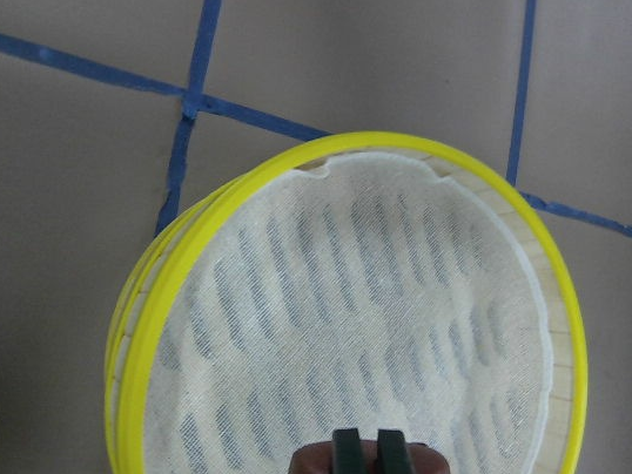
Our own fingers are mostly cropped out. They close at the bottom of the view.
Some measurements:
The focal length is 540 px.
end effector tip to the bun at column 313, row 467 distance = 0.6 in.
